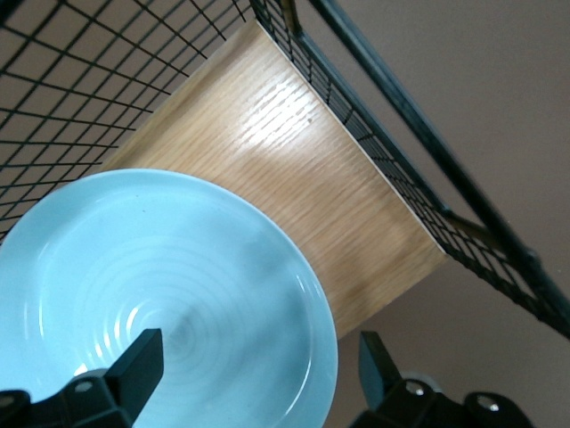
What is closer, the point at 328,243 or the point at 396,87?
the point at 396,87

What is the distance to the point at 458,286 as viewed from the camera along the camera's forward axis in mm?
332

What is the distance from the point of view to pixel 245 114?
0.168m

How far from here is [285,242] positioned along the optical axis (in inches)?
6.48

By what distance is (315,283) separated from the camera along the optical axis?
16.2cm

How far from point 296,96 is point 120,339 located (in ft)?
0.517

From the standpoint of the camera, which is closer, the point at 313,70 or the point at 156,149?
the point at 313,70

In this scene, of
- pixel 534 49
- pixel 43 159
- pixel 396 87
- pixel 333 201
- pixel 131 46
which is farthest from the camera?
pixel 43 159

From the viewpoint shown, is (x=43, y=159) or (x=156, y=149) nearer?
(x=156, y=149)

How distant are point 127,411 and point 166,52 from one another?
311 millimetres

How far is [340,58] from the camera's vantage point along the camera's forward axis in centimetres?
31.2

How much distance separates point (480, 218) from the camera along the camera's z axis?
135 mm

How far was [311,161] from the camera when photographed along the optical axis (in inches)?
6.60

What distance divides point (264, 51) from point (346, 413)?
14.10 inches

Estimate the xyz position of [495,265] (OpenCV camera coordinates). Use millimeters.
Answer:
(204, 49, 335)

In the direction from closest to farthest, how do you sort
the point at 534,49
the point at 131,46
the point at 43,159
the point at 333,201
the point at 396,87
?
the point at 396,87, the point at 333,201, the point at 534,49, the point at 131,46, the point at 43,159

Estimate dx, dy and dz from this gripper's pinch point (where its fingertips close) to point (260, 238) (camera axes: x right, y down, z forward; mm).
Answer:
(-2, -49, 4)

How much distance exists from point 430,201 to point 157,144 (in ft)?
0.451

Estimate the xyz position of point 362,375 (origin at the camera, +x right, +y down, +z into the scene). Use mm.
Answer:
(31, 67, 144)

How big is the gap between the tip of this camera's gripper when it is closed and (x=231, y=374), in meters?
0.036

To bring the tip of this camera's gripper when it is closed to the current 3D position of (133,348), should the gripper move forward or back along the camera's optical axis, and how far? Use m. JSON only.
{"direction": "back", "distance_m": 0.033}

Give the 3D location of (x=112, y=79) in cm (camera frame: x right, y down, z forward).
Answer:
(-17.1, -13.3, 33.4)

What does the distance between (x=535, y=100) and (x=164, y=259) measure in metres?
0.333

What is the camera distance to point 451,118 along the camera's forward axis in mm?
310

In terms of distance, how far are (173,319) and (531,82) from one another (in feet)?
1.130

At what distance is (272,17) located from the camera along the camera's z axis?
0.148 m

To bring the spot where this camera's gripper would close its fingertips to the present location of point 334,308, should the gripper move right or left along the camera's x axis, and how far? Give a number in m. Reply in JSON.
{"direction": "right", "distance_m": 0.035}
